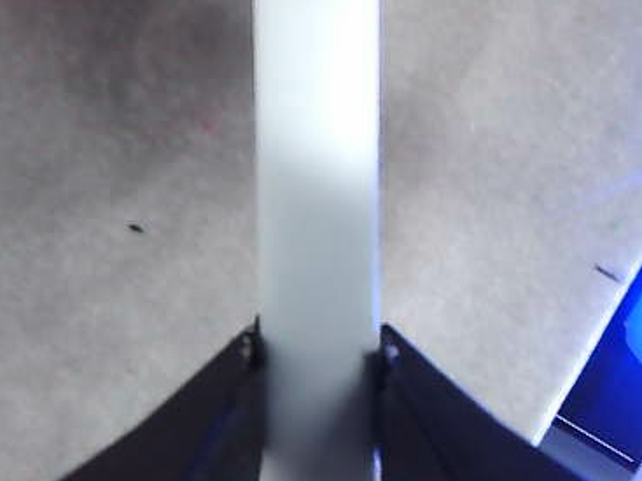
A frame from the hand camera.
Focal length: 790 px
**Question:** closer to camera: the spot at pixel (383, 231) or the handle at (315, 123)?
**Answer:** The handle at (315, 123).

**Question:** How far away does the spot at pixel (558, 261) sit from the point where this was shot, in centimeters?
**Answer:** About 25.9 cm.

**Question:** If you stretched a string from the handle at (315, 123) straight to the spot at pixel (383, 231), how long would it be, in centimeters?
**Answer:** About 15.8 cm.

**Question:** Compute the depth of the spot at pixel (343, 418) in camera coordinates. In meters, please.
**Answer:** About 0.118 m.

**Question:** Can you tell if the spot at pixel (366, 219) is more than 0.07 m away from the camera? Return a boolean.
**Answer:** True

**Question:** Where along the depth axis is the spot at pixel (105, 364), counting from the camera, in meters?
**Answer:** About 0.280 m.

